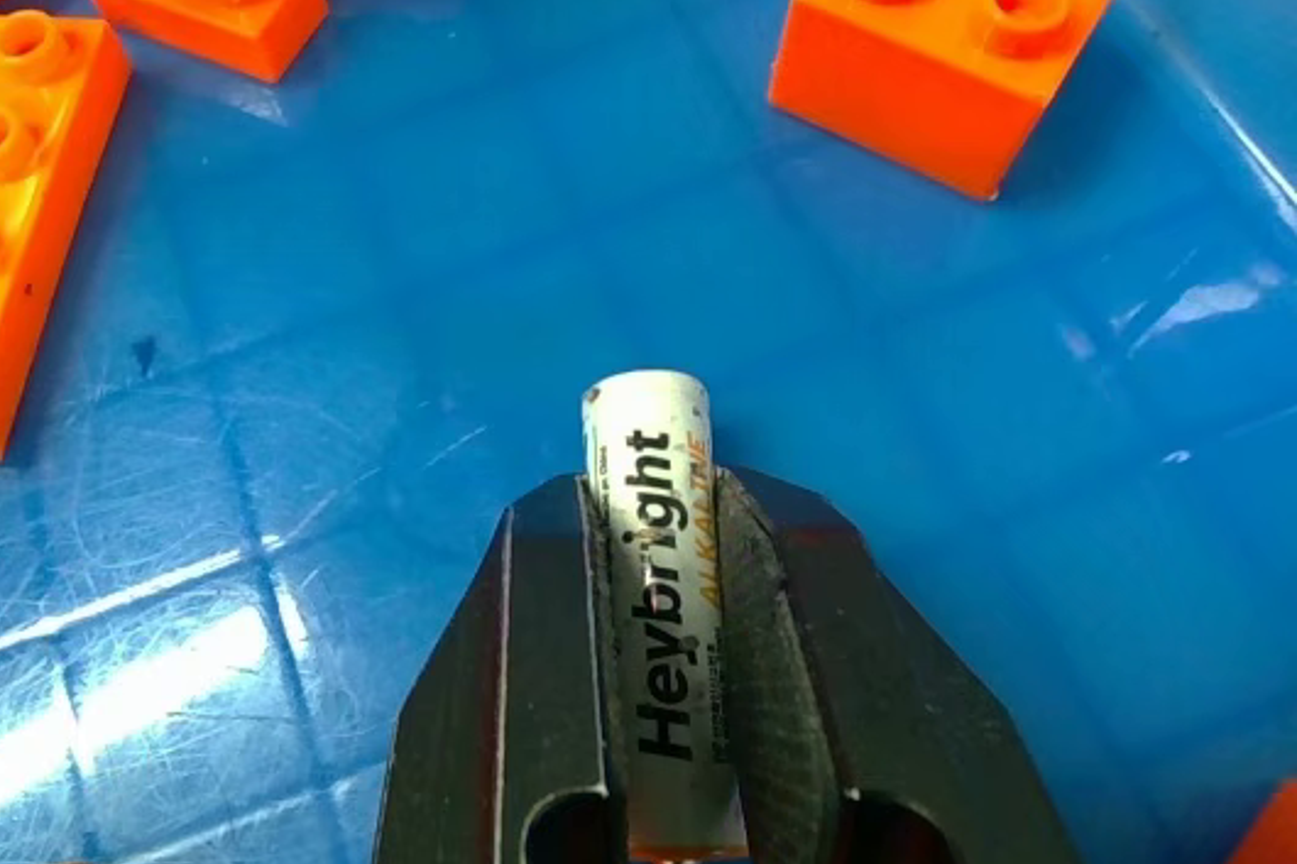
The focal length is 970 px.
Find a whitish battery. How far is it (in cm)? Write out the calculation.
Location: (639, 422)
Endpoints: (640, 370), (689, 862)
Apparent size = sqrt((689 - 640)^2 + (862 - 370)^2) = 494 px
Real size ≈ 4.8 cm
Distance = focal length * real size / apparent size = 970 * 4.8 / 494 = 9.4 cm
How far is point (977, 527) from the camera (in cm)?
10.8
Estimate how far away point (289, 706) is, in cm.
10.8
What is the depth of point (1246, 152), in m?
0.122
